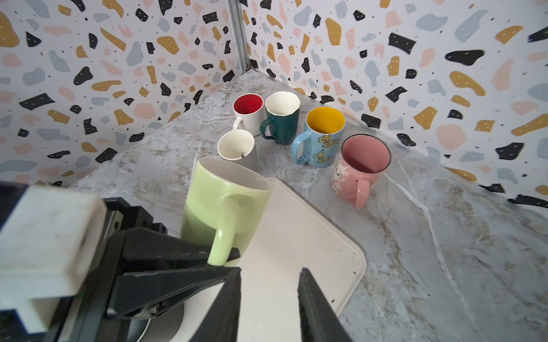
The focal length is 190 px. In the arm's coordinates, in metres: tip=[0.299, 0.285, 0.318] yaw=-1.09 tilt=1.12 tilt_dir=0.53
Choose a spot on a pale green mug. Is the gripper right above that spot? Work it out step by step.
Pale green mug: pixel (225, 201)
Where the gripper would land: (284, 310)
Error right in the image: about -0.036 m
Error up in the image: about 0.055 m
Image right, in the arm's axes = (cos(yaw), sin(yaw)) = (cos(-1.09), sin(-1.09)) = (0.462, -0.887)
Image up, in the arm's axes = (-sin(yaw), cos(yaw)) = (0.887, 0.462)
Move = error right * image right + error up * image up = -0.036 * (0.462, -0.887) + 0.055 * (0.887, 0.462) = (0.032, 0.057) m
Goal = tip + move = (0.299, 0.285) + (0.032, 0.057) = (0.331, 0.342) m
Length of the move = sqrt(0.032^2 + 0.057^2) = 0.065 m
Lined up (within 0.02 m)? 0.065 >= 0.02, so no
